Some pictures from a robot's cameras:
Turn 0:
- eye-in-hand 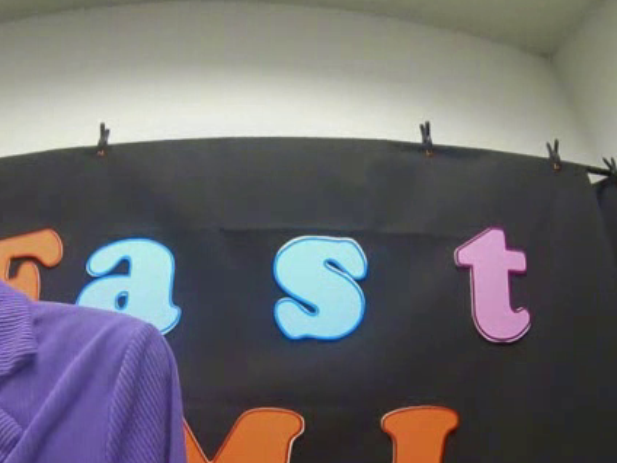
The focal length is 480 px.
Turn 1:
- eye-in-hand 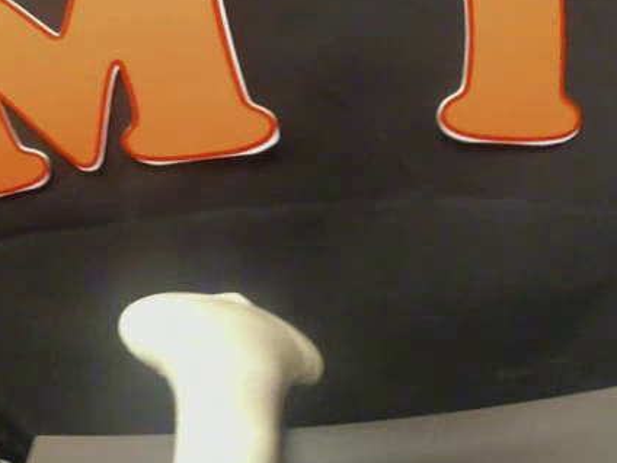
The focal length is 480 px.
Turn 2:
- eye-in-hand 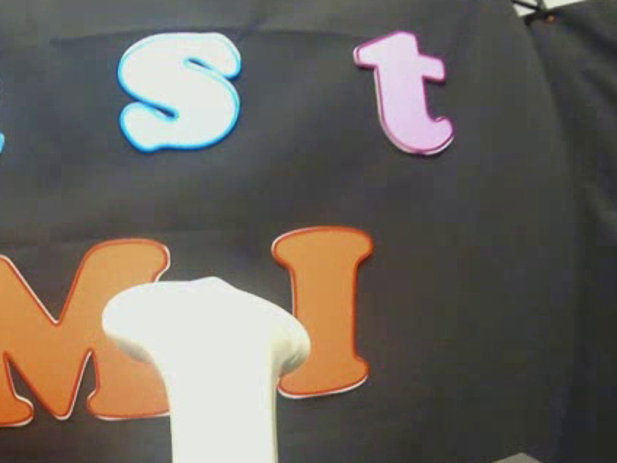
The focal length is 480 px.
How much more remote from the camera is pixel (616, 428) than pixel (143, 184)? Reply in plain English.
Pixel (616, 428) sits deeper in the scene than pixel (143, 184), by 146 mm.
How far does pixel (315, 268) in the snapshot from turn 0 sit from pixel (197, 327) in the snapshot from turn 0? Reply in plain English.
A string stretched from pixel (197, 327) in the snapshot from turn 0 to pixel (315, 268) in the snapshot from turn 0 would measure 290 mm.
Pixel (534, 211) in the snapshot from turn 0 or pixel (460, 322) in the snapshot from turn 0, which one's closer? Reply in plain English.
Between pixel (460, 322) in the snapshot from turn 0 and pixel (534, 211) in the snapshot from turn 0, the one closer to the camera is pixel (460, 322) in the snapshot from turn 0.
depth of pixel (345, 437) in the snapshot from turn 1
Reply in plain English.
Relative to the camera, pixel (345, 437) in the snapshot from turn 1 sits at a depth of 210 mm.
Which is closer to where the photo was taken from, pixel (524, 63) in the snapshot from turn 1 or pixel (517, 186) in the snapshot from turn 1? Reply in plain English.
Of pixel (524, 63) in the snapshot from turn 1 and pixel (517, 186) in the snapshot from turn 1, the one in front from the camera's view is pixel (524, 63) in the snapshot from turn 1.
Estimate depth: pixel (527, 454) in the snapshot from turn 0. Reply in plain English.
The depth of pixel (527, 454) in the snapshot from turn 0 is 891 mm.
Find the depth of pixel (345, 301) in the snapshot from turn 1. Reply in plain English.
From the lens, pixel (345, 301) in the snapshot from turn 1 is about 612 mm away.
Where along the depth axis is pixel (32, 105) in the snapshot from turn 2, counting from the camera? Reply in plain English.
Pixel (32, 105) in the snapshot from turn 2 has a depth from the camera of 672 mm.
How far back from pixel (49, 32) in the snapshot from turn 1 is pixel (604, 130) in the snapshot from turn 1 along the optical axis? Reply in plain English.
Compared with pixel (49, 32) in the snapshot from turn 1, pixel (604, 130) in the snapshot from turn 1 is farther from the lens by 75 mm.
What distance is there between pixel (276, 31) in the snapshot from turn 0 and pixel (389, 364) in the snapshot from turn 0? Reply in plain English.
The vector from pixel (276, 31) in the snapshot from turn 0 to pixel (389, 364) in the snapshot from turn 0 has a length of 1750 mm.
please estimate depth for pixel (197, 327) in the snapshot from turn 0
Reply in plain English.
The photo places pixel (197, 327) in the snapshot from turn 0 at a depth of 951 mm.
